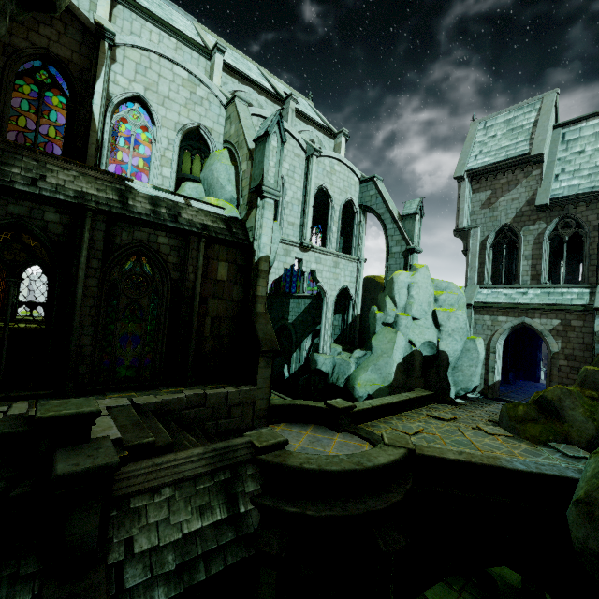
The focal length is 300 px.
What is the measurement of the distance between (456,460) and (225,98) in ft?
63.1

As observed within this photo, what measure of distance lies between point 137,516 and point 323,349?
640 inches

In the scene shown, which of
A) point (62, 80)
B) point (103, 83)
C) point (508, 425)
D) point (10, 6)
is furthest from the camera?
point (62, 80)

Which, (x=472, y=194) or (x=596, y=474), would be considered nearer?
(x=596, y=474)

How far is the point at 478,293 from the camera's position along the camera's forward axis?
2116 cm

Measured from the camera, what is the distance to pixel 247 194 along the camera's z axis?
13555mm

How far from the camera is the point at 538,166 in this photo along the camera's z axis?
64.2 ft

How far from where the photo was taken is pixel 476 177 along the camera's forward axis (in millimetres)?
22375

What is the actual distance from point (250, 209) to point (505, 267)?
940 inches

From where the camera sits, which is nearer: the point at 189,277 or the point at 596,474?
the point at 596,474

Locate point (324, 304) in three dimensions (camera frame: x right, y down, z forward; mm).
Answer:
(1780, 370, 21500)

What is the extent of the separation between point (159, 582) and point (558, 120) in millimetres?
31651

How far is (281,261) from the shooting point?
18.8 metres

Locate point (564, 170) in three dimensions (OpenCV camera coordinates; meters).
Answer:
(16.82, -8.16, 18.98)

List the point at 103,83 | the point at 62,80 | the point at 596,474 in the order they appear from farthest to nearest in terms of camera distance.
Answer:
the point at 62,80
the point at 103,83
the point at 596,474

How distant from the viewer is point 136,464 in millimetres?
6305

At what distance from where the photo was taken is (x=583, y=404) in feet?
41.2

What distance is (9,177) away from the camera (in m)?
8.29

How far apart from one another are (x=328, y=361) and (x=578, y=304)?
14.7 m

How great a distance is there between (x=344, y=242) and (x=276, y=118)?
13388 mm

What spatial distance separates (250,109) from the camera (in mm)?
17266

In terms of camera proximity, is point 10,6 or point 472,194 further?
point 472,194

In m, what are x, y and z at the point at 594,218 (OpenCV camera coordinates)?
(17.05, -4.68, 17.30)
